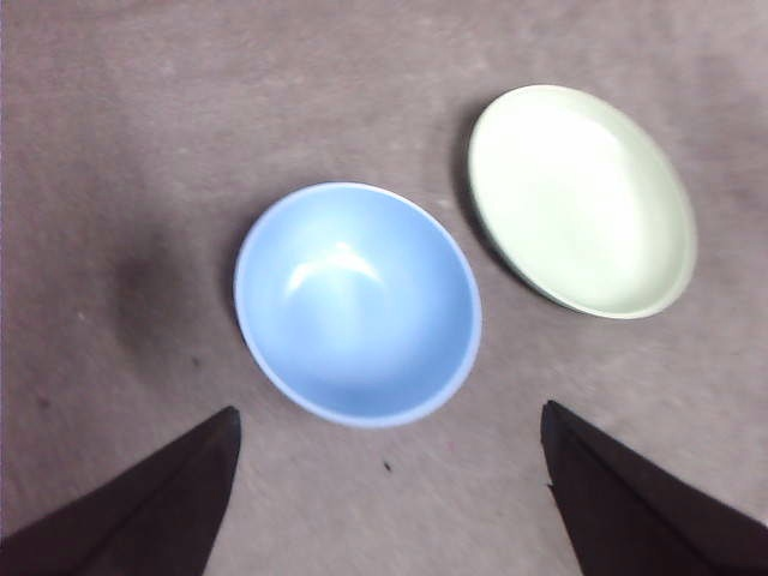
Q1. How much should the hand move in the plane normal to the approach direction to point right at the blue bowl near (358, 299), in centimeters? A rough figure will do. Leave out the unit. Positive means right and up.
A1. (-2, -6)

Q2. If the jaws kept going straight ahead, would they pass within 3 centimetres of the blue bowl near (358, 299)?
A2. no

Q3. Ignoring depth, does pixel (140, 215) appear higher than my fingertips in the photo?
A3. yes

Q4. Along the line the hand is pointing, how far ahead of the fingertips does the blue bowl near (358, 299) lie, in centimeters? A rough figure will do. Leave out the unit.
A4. 21

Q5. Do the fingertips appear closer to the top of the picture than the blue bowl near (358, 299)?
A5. no

